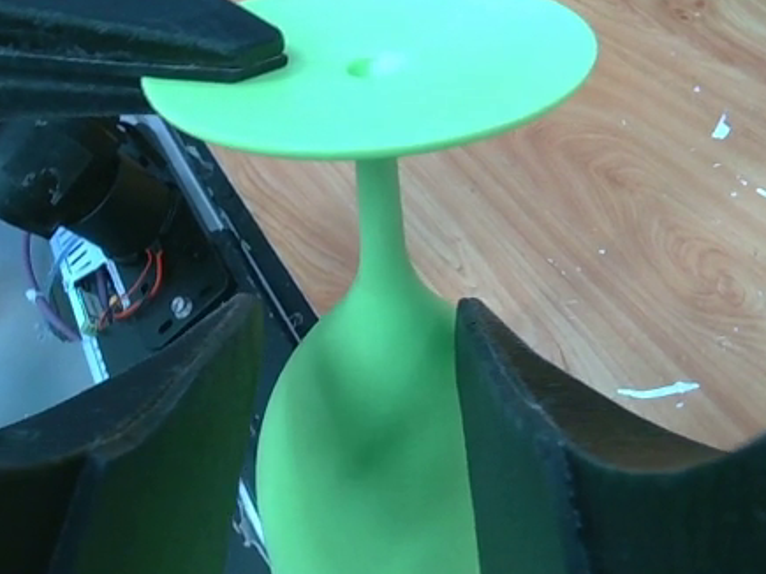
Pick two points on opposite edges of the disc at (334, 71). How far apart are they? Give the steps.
Real size ≈ 7.1 cm
Endpoints: (145, 88), (596, 49)
Size in pixels = √((596 - 145)² + (88 - 49)²) = 453 px
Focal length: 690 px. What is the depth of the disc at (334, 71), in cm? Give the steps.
Depth = focal length × real size / size in pixels = 690 × 7.1 / 453 = 10.8 cm
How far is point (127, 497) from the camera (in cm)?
7.4
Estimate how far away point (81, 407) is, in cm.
8.8
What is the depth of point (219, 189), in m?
0.49
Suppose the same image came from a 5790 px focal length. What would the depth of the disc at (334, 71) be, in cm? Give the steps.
Depth = focal length × real size / size in pixels = 5790 × 7.1 / 453 = 90.7 cm
